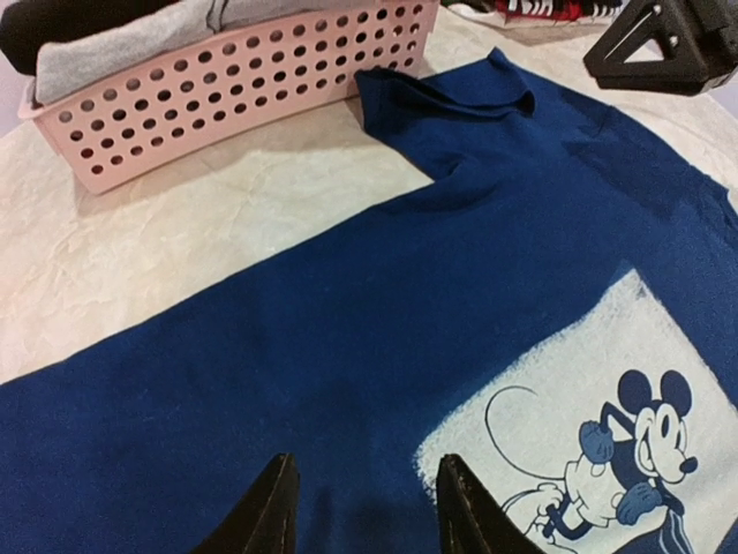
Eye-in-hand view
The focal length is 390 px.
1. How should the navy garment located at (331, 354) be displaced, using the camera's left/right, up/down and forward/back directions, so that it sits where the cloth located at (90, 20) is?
Left 5.1 inches; up 6.7 inches; back 1.4 inches
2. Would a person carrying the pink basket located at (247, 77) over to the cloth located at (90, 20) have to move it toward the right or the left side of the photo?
Left
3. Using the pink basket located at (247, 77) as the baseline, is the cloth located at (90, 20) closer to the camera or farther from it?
Closer
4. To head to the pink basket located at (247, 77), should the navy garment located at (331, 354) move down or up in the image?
Up
